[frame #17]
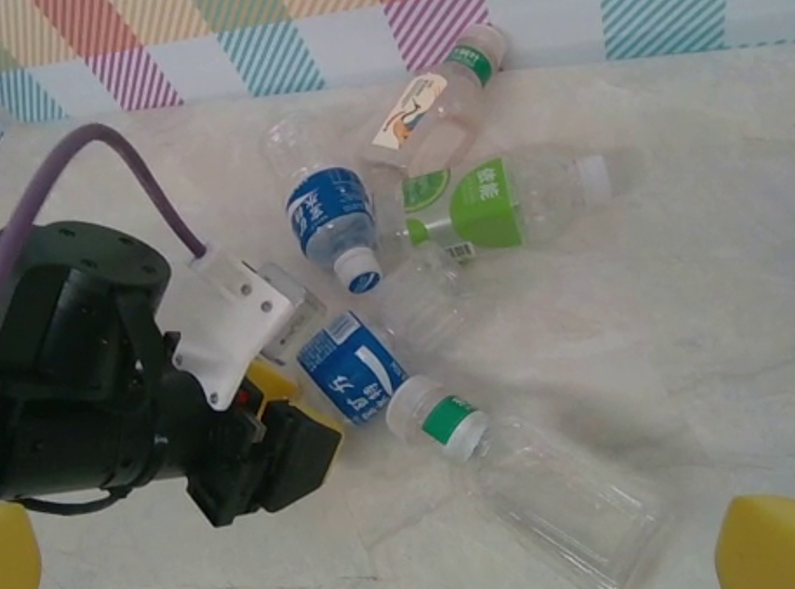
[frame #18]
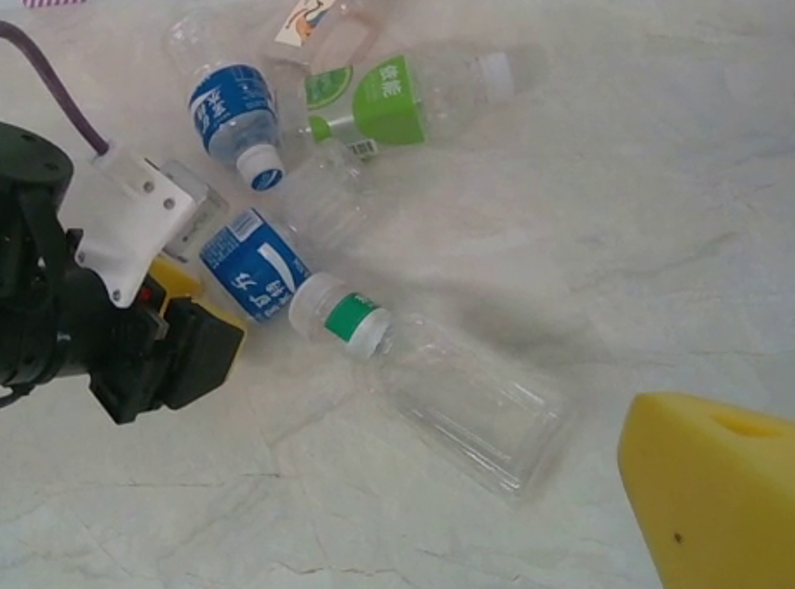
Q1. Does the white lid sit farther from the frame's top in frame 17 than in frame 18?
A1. yes

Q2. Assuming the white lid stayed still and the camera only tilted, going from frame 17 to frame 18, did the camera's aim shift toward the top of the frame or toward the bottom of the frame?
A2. toward the bottom of the frame

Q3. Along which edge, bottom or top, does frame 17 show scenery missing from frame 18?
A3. top

